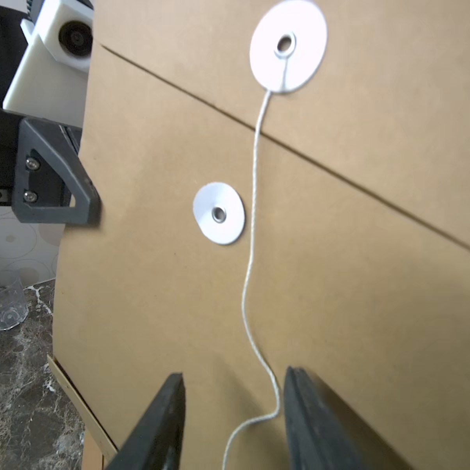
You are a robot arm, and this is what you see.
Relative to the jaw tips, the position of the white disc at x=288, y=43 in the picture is higher.
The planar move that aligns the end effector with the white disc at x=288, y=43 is 16mm to the right and 101mm up.
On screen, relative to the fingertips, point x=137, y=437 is lower.
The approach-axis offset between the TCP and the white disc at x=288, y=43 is 39mm.
